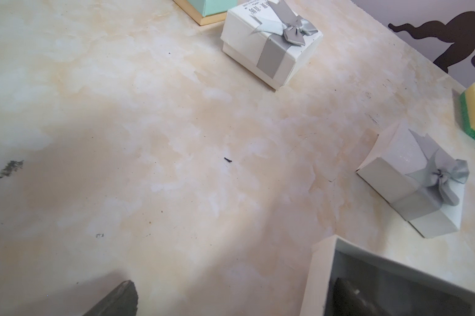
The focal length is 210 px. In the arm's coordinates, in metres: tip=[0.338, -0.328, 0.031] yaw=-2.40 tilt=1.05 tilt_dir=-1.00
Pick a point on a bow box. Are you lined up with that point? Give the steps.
Bow box: at (414, 174)
Going straight down, the gripper lands at: (223, 296)
Gap right in the picture ≈ 0.149 m
Gap up in the picture ≈ 0.080 m
Picture right, in the arm's axes = (cos(yaw), sin(yaw)) = (cos(-2.40), sin(-2.40)) = (-0.737, -0.675)
Picture up, in the arm's axes = (-sin(yaw), cos(yaw)) = (0.675, -0.737)
Move = gap right × picture right + gap up × picture up = 0.149 × (-0.737, -0.675) + 0.080 × (0.675, -0.737) = (-0.056, -0.160) m
Target = tip + move = (0.338, -0.328) + (-0.056, -0.160) = (0.282, -0.488) m
Distance to move = √((-0.056)² + (-0.160)²) = 0.170 m
Lined up (within 0.02 m)? 0.170 ≥ 0.02, so no
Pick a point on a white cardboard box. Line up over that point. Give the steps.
White cardboard box: at (243, 42)
Going straight down, the gripper lands at: (223, 296)
Gap right in the picture ≈ 0.009 m
Gap up in the picture ≈ 0.191 m
Picture right, in the arm's axes = (cos(yaw), sin(yaw)) = (cos(-2.40), sin(-2.40)) = (-0.737, -0.675)
Picture up, in the arm's axes = (-sin(yaw), cos(yaw)) = (0.675, -0.737)
Move = gap right × picture right + gap up × picture up = 0.009 × (-0.737, -0.675) + 0.191 × (0.675, -0.737) = (0.122, -0.147) m
Target = tip + move = (0.338, -0.328) + (0.122, -0.147) = (0.460, -0.475) m
Distance to move = √(0.122² + (-0.147)²) = 0.191 m
Lined up before the move (within 0.02 m)? 0.191 ≥ 0.02, so no
